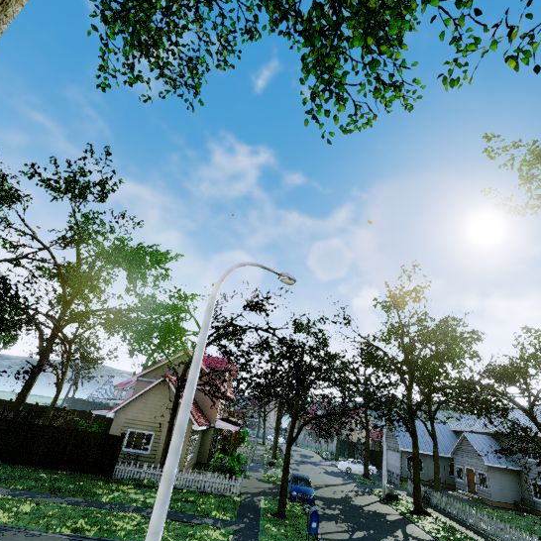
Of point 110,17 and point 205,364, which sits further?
point 205,364

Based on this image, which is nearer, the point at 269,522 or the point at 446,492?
the point at 269,522

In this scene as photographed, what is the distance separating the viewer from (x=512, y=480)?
28481 mm

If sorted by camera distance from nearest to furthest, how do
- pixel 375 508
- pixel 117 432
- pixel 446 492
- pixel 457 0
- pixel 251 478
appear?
pixel 457 0
pixel 375 508
pixel 117 432
pixel 251 478
pixel 446 492

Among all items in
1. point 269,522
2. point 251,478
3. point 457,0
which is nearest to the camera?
point 457,0

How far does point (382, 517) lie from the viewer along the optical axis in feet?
66.8

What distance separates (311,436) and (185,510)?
69058mm

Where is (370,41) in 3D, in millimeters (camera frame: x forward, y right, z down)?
(6022, 1960, -4466)

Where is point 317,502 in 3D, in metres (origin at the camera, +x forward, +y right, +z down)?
(22.01, 3.36, 16.13)

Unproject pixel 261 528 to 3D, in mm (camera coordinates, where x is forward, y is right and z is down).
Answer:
(15422, -384, 12409)

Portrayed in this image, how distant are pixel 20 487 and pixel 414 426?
25.1 m

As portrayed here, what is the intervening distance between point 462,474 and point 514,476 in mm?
5269

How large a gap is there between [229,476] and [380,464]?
1227 inches

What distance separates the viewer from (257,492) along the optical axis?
22004 millimetres

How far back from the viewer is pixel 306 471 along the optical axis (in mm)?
35437

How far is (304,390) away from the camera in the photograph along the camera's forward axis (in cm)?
1979

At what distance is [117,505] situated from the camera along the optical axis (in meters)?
15.9

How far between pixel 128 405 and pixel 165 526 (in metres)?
13.1

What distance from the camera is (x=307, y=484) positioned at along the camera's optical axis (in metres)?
22.7

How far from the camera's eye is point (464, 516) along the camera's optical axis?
2134cm

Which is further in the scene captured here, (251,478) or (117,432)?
(251,478)

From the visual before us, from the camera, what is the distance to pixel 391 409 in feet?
80.8

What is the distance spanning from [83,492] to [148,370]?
1432cm
